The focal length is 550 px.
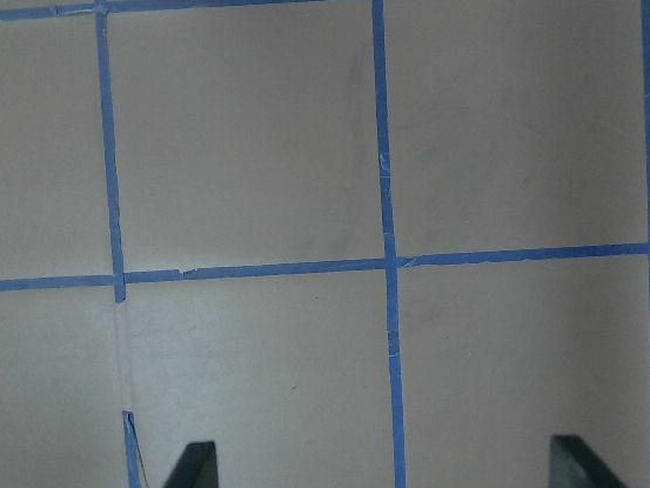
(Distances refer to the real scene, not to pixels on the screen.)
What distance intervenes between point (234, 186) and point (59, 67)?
187mm

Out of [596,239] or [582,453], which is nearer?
[582,453]

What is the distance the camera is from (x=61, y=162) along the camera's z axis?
497mm

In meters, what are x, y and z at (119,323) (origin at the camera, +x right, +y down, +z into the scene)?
(-0.187, 0.073, 0.503)

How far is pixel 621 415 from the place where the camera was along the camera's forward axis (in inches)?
19.49

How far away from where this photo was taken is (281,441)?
19.85 inches

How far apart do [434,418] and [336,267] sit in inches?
6.53

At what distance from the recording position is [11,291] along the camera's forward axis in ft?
1.654

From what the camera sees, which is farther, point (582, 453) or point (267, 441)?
point (267, 441)

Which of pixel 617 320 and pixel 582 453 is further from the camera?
pixel 617 320

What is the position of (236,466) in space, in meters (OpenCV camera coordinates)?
(-0.082, 0.206, 0.506)

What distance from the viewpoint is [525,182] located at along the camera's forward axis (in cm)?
48.7

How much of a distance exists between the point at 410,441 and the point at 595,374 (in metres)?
0.181

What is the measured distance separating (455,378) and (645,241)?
212 millimetres

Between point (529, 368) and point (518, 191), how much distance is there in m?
0.163

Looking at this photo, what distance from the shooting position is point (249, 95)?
1.606 ft

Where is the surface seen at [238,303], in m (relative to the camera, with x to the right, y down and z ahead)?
(-0.079, 0.055, 0.499)

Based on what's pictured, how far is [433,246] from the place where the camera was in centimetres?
49.2

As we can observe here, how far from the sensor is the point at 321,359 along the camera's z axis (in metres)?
0.499

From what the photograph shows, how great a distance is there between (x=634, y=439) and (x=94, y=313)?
20.11 inches

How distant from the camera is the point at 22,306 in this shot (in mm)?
504
